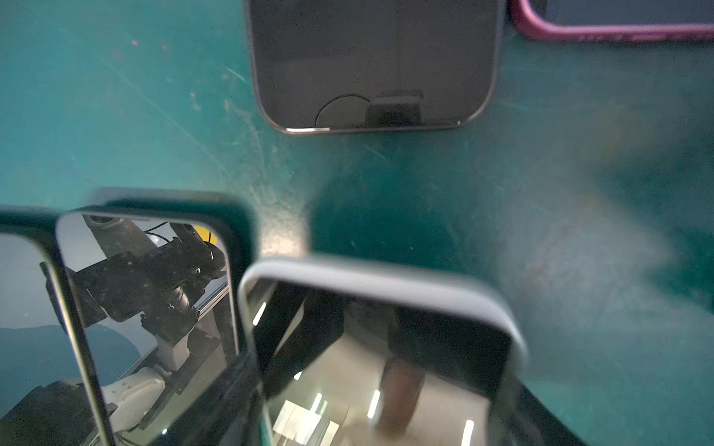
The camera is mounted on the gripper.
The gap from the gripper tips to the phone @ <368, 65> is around 9.2 centimetres.
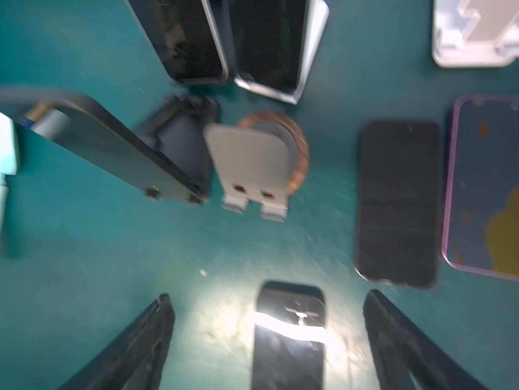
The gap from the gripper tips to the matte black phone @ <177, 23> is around 22.2 centimetres.
